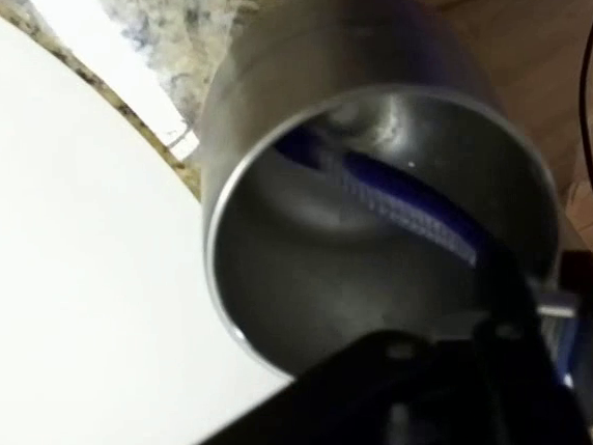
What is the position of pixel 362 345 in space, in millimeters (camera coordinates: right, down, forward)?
(11, 20, 121)

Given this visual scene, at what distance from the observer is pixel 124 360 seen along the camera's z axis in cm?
34.7

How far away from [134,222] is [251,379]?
88mm

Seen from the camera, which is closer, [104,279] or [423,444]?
[423,444]

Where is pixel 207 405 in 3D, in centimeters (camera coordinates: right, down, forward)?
(-3.9, 8.2, 35.3)

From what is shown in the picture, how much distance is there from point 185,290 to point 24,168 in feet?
0.249

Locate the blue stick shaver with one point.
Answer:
(414, 195)

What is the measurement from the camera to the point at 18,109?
285 mm

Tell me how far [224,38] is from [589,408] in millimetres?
180

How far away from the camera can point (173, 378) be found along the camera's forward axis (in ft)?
1.138

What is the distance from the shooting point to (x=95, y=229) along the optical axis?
310 millimetres

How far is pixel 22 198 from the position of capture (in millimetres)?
307

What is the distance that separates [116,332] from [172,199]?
0.242ft

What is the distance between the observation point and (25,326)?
34.3cm

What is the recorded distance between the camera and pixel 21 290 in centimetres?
33.2

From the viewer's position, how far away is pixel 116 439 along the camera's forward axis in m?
0.376
